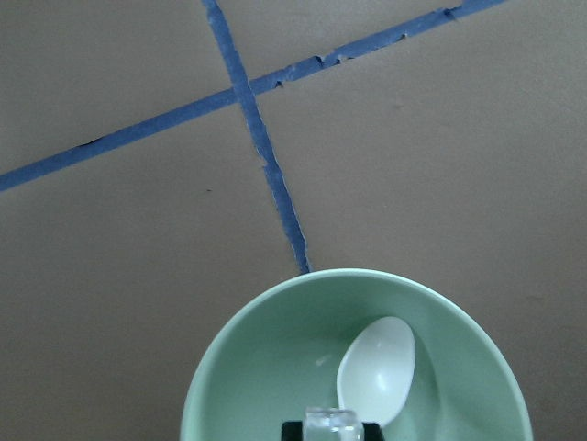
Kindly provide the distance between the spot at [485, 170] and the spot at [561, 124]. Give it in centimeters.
5.0cm
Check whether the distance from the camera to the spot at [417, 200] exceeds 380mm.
No
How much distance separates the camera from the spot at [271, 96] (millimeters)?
251mm
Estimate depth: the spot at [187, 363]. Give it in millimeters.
232mm
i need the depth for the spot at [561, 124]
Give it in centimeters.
23.4cm
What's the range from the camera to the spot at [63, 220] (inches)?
9.9in
